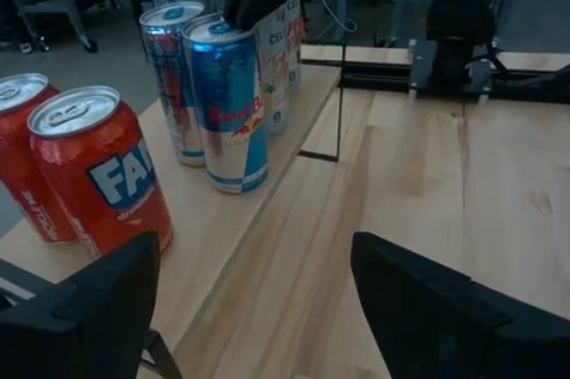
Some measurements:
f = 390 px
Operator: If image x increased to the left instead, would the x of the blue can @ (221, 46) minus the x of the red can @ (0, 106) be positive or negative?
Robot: Negative.
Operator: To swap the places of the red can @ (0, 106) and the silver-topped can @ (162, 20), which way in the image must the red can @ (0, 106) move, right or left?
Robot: Right.
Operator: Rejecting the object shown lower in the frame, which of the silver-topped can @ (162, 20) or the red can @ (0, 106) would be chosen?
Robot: The silver-topped can.
